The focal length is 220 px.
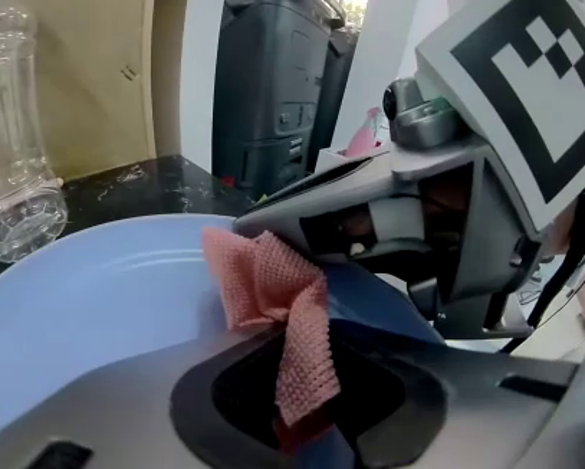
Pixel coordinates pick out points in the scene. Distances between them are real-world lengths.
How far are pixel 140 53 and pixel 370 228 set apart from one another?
0.299 metres

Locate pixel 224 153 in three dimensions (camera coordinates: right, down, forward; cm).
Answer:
(-25.2, -29.7, 74.8)

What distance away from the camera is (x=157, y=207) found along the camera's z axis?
0.196 metres

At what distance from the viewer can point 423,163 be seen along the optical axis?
2.67 inches

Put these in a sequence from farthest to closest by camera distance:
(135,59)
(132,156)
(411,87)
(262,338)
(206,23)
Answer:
(206,23), (132,156), (135,59), (411,87), (262,338)

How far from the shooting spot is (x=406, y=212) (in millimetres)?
97

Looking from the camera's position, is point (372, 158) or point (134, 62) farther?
point (134, 62)

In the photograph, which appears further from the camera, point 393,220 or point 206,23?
point 206,23

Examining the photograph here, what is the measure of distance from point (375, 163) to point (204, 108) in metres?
0.545

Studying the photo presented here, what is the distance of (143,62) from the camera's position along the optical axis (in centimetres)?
18.0

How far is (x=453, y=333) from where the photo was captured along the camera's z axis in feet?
0.372

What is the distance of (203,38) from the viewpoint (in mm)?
367

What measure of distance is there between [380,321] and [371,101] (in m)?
1.095

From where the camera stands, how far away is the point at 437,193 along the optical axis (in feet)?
0.271

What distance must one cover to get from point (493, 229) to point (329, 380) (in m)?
0.082

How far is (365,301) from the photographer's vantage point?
0.410 ft

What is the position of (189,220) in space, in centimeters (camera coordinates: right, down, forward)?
(-6.9, -0.8, 13.8)

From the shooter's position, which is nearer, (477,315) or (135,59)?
(477,315)

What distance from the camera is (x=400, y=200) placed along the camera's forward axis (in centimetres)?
9.5

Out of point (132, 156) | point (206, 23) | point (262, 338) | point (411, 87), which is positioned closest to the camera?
point (262, 338)

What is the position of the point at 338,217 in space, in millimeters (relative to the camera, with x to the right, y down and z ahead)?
(23, -8, 106)

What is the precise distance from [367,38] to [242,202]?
1.128 metres

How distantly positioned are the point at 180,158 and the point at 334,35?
48.20 inches
